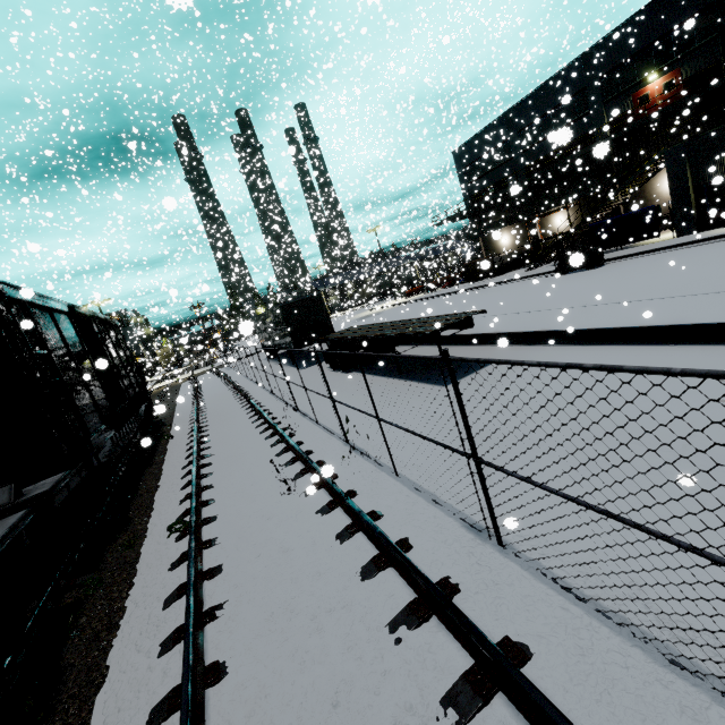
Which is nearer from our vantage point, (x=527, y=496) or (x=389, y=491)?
(x=527, y=496)

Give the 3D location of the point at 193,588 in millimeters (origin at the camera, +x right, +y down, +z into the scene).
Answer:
(-1956, 2611, 4188)

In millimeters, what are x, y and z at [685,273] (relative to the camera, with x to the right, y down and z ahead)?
(11710, -3220, 13125)

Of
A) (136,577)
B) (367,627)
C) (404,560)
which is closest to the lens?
(367,627)

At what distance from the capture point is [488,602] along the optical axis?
10.1 ft

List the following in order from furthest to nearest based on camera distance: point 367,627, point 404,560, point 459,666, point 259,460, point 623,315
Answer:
point 623,315, point 259,460, point 404,560, point 367,627, point 459,666

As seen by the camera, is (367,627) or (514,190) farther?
(514,190)

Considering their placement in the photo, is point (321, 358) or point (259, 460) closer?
point (259, 460)

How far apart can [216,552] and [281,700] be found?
263 cm

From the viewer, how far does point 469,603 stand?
3.09 m

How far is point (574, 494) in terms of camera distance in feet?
13.6

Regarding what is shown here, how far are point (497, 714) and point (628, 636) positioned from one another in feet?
3.50

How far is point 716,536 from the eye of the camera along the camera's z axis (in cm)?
312

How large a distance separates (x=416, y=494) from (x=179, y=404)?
19.5 metres

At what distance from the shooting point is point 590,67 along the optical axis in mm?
28547

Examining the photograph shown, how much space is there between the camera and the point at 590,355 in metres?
8.99

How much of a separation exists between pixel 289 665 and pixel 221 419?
1110 centimetres

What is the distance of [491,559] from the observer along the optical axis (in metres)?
3.52

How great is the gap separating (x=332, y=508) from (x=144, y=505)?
5.19 m

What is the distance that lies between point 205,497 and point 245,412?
624cm

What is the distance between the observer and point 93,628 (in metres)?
4.49

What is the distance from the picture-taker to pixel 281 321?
21.8m

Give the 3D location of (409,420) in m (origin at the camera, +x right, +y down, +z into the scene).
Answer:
(1.03, 1.28, 7.98)
